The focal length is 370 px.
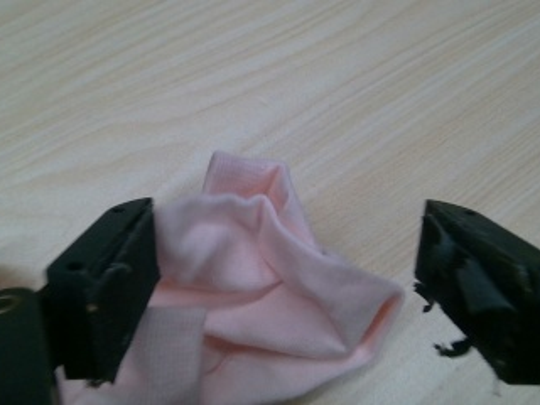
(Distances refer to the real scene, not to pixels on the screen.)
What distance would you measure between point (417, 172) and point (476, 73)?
0.241 ft

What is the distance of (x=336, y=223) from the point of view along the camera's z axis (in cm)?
15.3

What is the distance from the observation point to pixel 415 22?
0.669 ft

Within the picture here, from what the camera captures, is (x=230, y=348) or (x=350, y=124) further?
(x=350, y=124)

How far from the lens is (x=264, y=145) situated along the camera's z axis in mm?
164

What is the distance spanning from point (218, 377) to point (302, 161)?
0.09 m

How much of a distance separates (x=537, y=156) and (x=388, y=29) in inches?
3.84

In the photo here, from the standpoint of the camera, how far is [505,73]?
197 mm

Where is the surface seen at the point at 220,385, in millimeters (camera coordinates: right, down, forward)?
(-15, 55, 109)

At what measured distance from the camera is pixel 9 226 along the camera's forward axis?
137 millimetres

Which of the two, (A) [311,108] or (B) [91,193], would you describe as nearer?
(B) [91,193]

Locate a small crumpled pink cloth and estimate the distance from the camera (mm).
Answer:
(260, 270), 126 mm

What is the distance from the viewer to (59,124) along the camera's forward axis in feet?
0.51

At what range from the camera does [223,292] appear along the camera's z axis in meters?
0.12

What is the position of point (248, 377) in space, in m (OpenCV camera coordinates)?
(-0.007, 0.053, 0.111)

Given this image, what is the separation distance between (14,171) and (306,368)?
0.14 meters

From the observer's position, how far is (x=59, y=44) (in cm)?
17.1

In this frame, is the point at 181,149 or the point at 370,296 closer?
the point at 370,296
